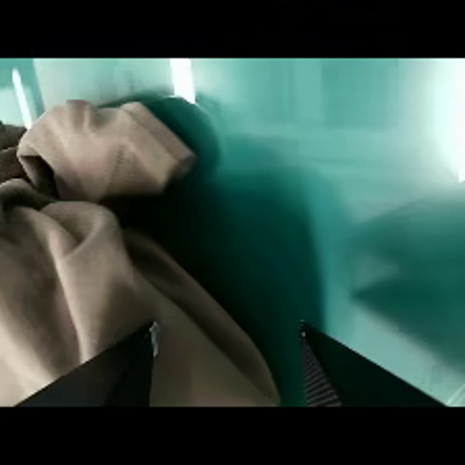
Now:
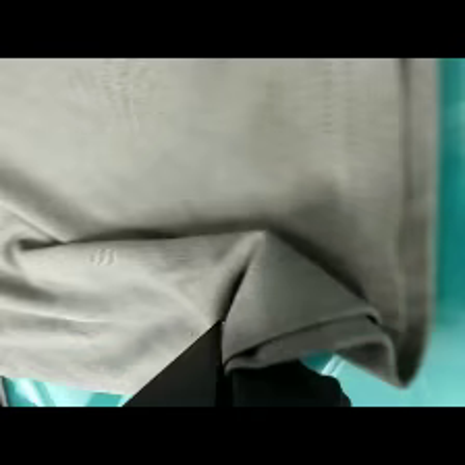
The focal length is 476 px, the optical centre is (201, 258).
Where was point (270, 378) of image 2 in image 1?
on the gripper
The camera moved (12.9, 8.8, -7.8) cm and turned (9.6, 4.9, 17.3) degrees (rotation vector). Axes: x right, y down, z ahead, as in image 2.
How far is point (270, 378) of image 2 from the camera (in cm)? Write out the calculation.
Same point in image 1: it moves with the camera, so can't triangulate
Depth ≈ 11.7 cm
